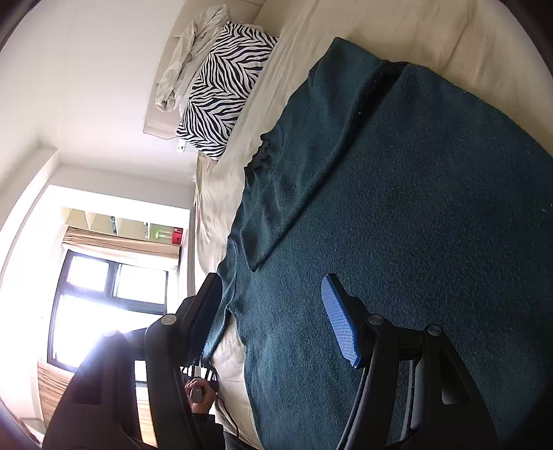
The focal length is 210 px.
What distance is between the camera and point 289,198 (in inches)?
11.29

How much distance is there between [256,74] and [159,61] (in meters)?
1.387

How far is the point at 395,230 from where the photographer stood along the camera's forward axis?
0.482ft

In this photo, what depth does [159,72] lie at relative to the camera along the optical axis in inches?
50.75

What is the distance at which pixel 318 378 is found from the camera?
176 mm

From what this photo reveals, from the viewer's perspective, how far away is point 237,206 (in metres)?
0.496

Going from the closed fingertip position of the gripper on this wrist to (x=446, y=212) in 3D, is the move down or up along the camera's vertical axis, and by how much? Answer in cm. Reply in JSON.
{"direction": "up", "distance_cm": 4.3}

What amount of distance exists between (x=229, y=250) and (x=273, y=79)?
436 mm

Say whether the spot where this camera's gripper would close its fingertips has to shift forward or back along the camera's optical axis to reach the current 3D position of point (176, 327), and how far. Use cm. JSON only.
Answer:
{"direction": "back", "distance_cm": 6.0}

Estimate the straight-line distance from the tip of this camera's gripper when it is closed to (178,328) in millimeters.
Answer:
70

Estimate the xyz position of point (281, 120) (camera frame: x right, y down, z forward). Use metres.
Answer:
(0.021, -0.182, 0.355)

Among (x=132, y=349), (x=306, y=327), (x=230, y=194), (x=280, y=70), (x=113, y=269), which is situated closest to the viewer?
(x=132, y=349)

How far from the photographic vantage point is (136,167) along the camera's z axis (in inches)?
80.13

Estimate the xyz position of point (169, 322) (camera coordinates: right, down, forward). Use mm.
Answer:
(-39, 39, 70)

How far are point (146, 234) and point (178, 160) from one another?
1092 mm

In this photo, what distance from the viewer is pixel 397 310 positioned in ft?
0.419

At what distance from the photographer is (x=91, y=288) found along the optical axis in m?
1.945

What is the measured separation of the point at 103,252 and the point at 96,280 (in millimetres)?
407

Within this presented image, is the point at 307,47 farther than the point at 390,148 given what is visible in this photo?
Yes

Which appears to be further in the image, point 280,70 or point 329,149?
point 280,70

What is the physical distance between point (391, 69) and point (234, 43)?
715 millimetres

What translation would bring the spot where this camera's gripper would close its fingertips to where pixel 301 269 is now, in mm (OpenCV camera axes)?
(37, 19, 122)

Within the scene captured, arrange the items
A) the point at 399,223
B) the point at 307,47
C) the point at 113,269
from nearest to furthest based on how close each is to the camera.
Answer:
the point at 399,223, the point at 307,47, the point at 113,269

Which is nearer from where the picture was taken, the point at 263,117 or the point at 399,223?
the point at 399,223

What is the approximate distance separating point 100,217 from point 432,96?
3.029 metres

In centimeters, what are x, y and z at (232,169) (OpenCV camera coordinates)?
(-10.7, -15.4, 60.5)

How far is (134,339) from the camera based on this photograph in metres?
0.062
